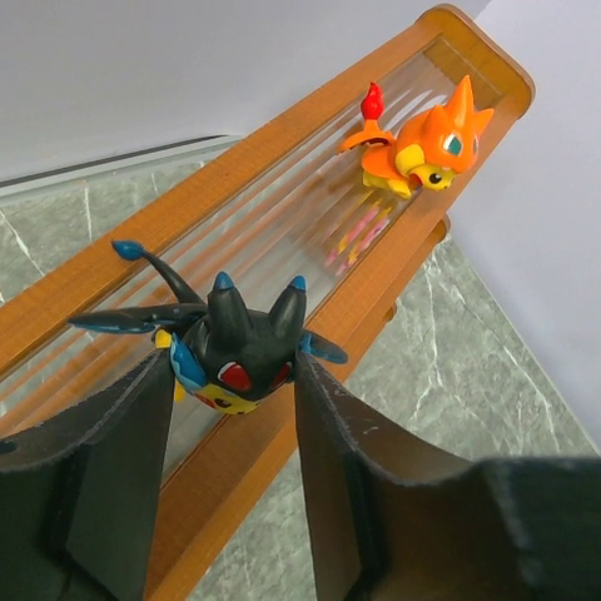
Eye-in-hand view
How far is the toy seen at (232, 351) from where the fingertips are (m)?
roughly 0.011 m

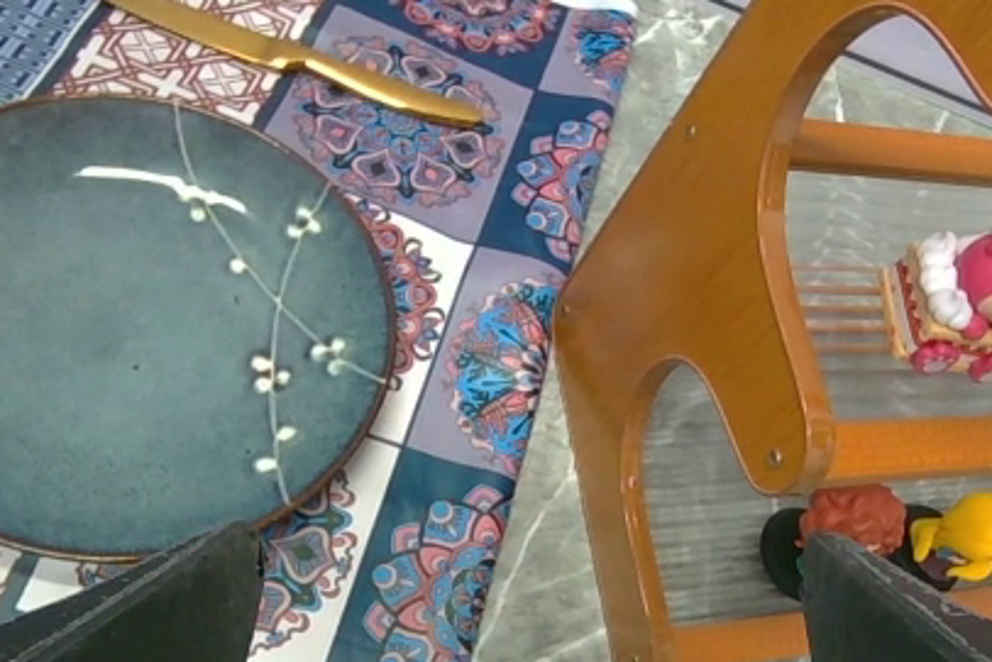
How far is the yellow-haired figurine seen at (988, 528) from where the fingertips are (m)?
roughly 0.343 m

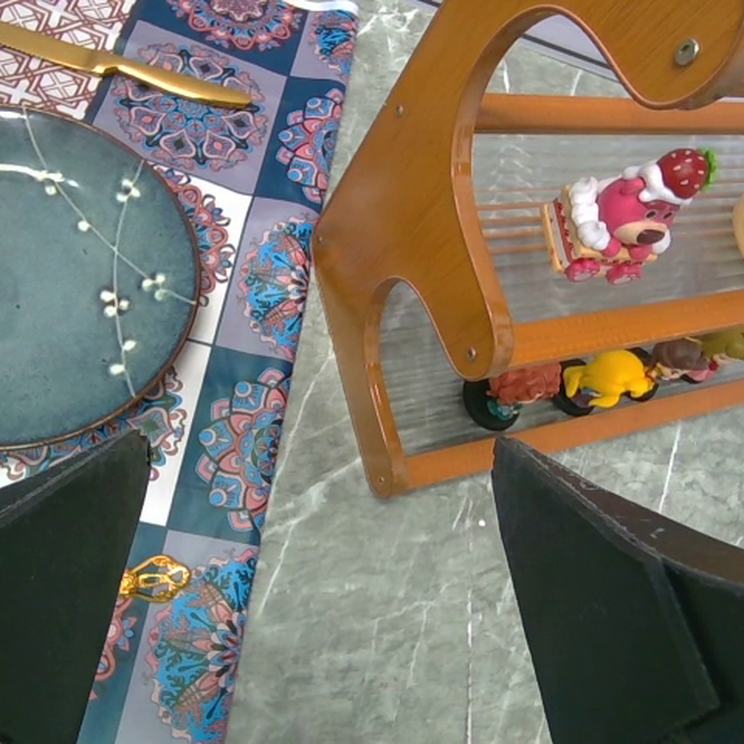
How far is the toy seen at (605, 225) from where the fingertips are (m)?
roughly 0.197 m

